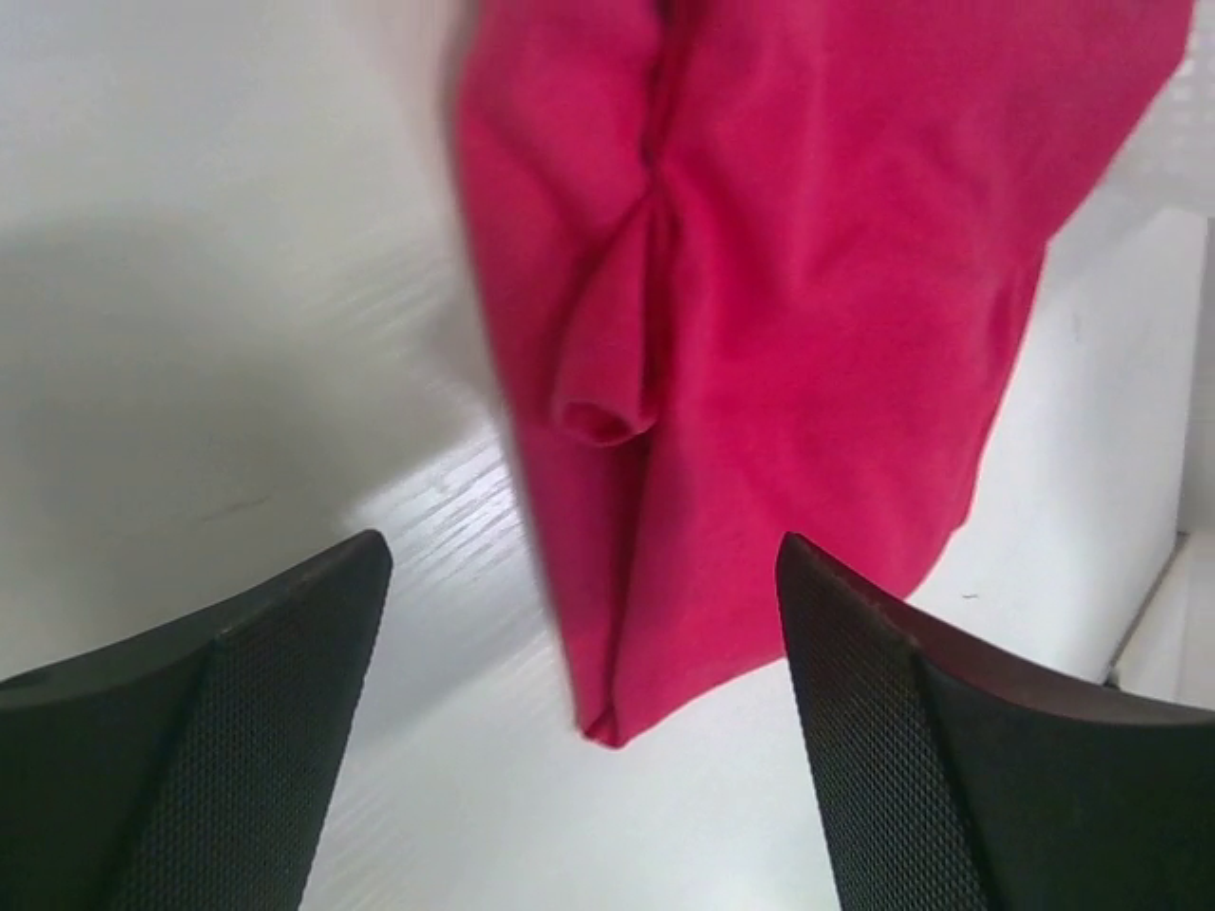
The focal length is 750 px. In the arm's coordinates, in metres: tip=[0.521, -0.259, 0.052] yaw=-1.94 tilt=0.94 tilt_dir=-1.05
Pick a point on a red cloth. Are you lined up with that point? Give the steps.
Red cloth: at (762, 223)
Spot straight below the gripper: (494, 513)
Offset right in the picture ≈ 0.050 m
Offset up in the picture ≈ 0.065 m
Picture right, in the arm's axes = (cos(yaw), sin(yaw)) = (cos(-1.94), sin(-1.94)) = (-0.361, -0.933)
Picture up, in the arm's axes = (-sin(yaw), cos(yaw)) = (0.933, -0.361)
Move = offset right · picture right + offset up · picture up = 0.050 · (-0.361, -0.933) + 0.065 · (0.933, -0.361) = (0.043, -0.070) m
Goal = tip + move = (0.521, -0.259) + (0.043, -0.070) = (0.564, -0.329) m
Distance to move = √(0.043² + (-0.070)²) = 0.082 m
Lined up (within 0.02 m)? 0.082 ≥ 0.02, so no
